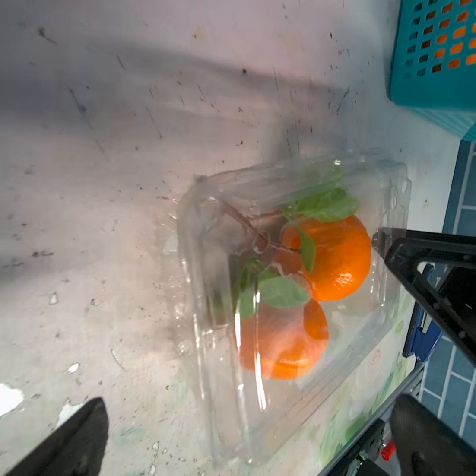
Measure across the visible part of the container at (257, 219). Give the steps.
Actual size ≈ 26.5 cm
Edges: (280, 446), (296, 159)
Size in pixels = √((296 − 280)² + (446 − 159)²) = 287 px
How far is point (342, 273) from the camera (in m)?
0.184
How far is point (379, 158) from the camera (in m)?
0.315
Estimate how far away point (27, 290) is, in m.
0.126
